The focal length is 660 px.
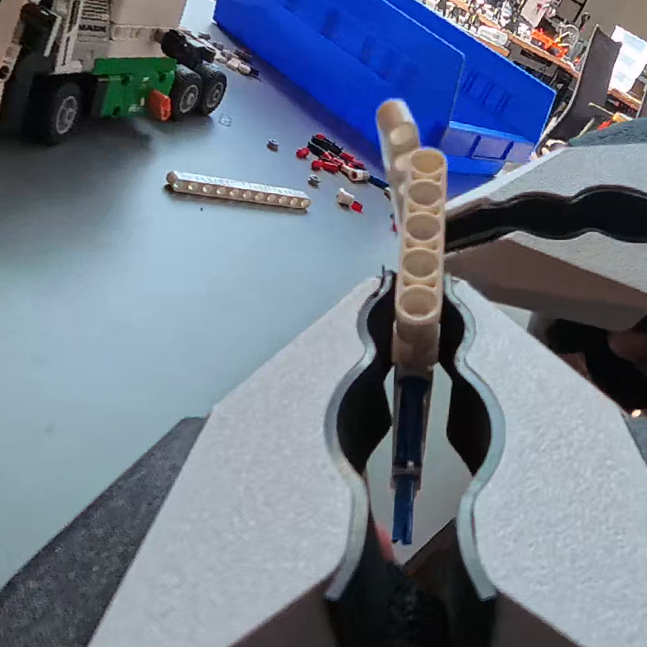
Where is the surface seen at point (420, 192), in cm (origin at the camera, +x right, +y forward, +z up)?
(1.9, 12.0, 2.3)

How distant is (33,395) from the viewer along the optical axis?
0.205m

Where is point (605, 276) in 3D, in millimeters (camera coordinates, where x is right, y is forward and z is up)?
(78, 170, 12)

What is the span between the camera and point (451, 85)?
52.0 centimetres

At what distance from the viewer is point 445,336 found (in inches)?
4.93

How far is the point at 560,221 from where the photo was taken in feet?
0.638

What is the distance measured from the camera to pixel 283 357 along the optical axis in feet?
0.372

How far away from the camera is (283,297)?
0.309 metres

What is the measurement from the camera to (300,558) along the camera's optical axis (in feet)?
0.245

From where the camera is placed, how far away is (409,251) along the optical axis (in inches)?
4.44

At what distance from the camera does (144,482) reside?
0.089 m
